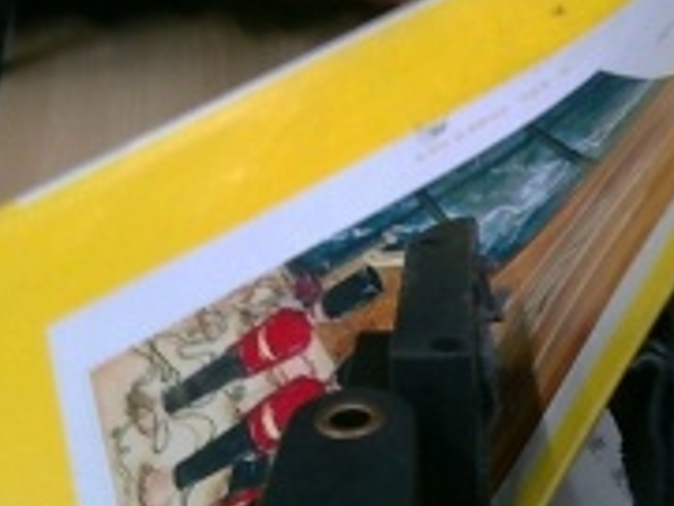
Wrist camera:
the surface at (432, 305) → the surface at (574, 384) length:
1.9 cm
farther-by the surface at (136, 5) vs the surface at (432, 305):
29.5 cm
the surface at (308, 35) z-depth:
33.4 cm
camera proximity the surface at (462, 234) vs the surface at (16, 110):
the surface at (462, 234)
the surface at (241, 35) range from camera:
34.3 cm
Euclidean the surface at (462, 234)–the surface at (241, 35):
26.5 cm
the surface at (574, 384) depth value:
8.5 cm
